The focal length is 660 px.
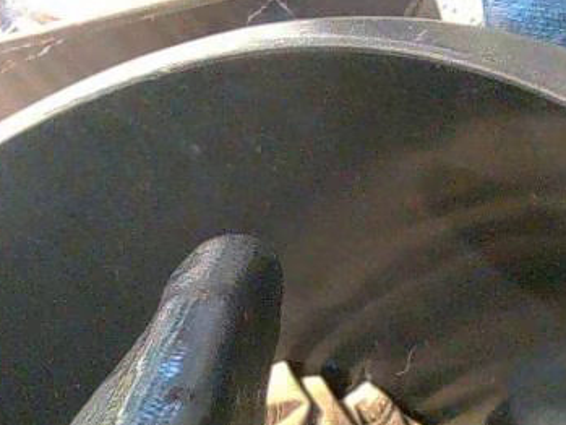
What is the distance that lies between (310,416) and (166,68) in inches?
6.57

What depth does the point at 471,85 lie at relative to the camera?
0.380 feet

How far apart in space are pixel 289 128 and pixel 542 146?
74 mm

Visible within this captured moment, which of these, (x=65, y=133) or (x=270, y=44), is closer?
(x=270, y=44)

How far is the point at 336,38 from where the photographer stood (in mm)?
133

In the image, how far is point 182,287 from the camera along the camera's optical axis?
0.270 feet

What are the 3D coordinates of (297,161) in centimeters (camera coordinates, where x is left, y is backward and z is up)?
(-0.4, -18.1, 1.4)

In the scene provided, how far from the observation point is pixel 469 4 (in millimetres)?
282

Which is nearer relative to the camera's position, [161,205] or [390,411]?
[161,205]

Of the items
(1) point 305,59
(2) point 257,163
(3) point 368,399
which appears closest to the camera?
(1) point 305,59

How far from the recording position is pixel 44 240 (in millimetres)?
225

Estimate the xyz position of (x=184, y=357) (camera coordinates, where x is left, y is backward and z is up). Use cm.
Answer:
(1.0, -6.8, -1.4)

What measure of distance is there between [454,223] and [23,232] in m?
0.138

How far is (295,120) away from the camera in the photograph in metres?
0.167

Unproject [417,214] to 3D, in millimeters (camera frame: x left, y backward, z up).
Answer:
(-37, -176, -1)

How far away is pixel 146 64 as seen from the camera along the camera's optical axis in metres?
0.175

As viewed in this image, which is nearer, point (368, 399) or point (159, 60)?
point (159, 60)

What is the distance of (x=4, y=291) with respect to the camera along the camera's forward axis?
23.4 centimetres

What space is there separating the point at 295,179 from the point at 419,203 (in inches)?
1.45

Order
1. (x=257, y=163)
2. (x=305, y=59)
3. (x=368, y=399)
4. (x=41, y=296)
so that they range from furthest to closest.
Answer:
1. (x=368, y=399)
2. (x=41, y=296)
3. (x=257, y=163)
4. (x=305, y=59)

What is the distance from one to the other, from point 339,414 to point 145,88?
16.6 cm

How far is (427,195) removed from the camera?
0.165 metres

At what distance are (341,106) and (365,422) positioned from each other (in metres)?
0.187
